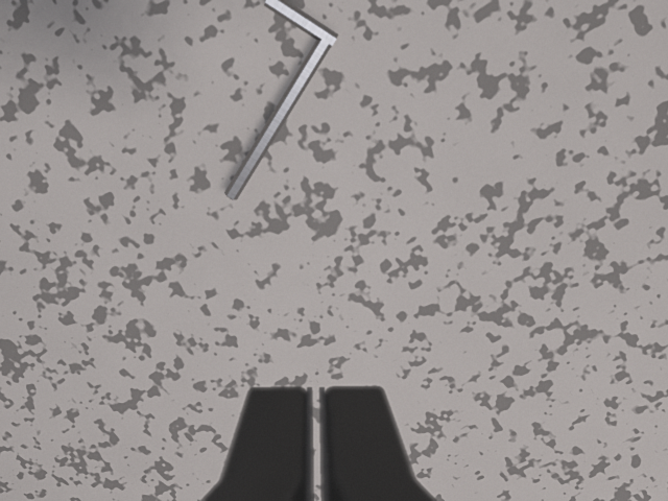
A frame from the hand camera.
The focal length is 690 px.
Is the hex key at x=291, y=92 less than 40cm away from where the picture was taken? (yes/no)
Yes.
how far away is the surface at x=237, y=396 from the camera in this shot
21cm.
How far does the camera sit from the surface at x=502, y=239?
19cm.
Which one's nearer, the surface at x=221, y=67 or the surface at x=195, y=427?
The surface at x=221, y=67.
